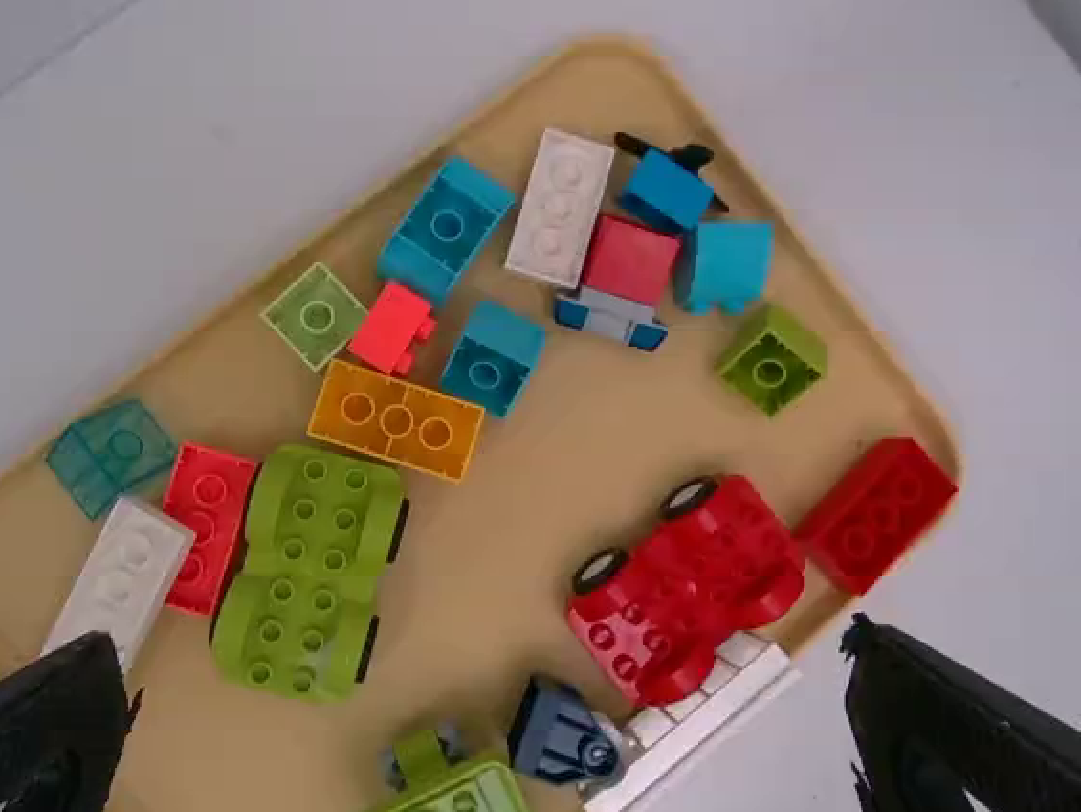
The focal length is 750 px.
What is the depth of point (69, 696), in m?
0.082
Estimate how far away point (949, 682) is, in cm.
7.5
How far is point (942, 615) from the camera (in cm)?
33.9
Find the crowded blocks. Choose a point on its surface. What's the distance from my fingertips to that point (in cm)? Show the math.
Where the fingertips would meet: pixel (488, 671), depth ≈ 9.5 cm
Crowded blocks: pixel (397, 422), depth ≈ 29.9 cm
Ahead = object depth - fingertip depth = 29.9 - 9.5 = 20.4 cm
Right of the fingertips ≈ -3.6 cm
Down from the fingertips ≈ -2.6 cm
Total distance = √(ahead² + right² + down²) = √(20.4² + (-3.6)² + (-2.6)²) = 20.9 cm
